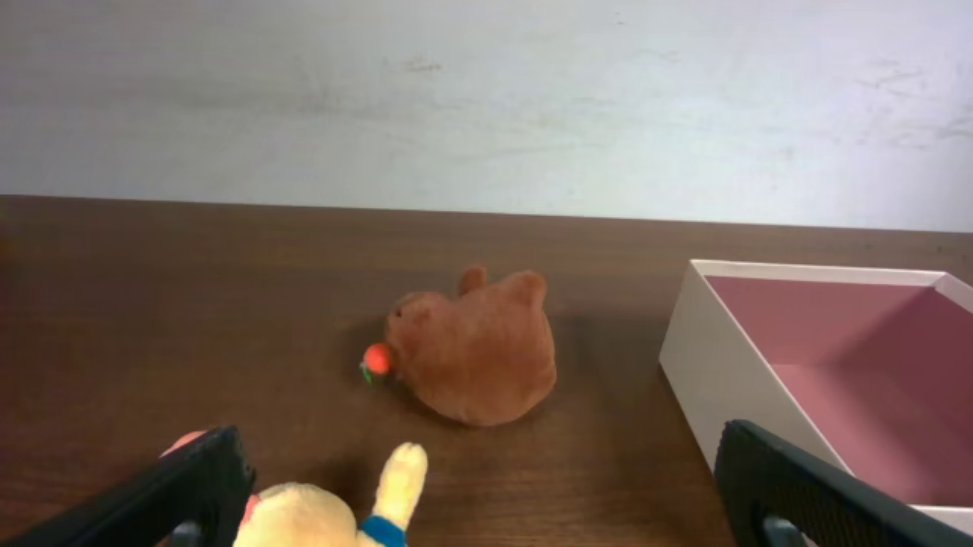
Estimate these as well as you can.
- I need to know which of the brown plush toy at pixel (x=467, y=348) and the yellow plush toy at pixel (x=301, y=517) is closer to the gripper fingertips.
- The yellow plush toy.
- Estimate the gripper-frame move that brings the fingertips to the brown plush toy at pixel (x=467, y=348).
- Left 1.2 cm, then down 9.9 cm, then forward 17.7 cm.
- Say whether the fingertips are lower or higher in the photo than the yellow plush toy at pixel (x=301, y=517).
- Higher.
